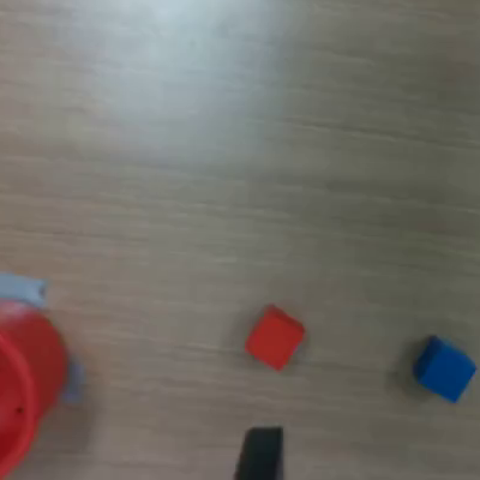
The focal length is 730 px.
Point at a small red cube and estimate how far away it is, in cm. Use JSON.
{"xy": [275, 339], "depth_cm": 41.8}
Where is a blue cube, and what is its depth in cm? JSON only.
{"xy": [443, 369], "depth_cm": 42.4}
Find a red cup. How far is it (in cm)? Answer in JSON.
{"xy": [11, 351], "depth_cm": 36.4}
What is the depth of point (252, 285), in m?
0.442
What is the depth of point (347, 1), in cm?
43.7
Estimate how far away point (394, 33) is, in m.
0.439
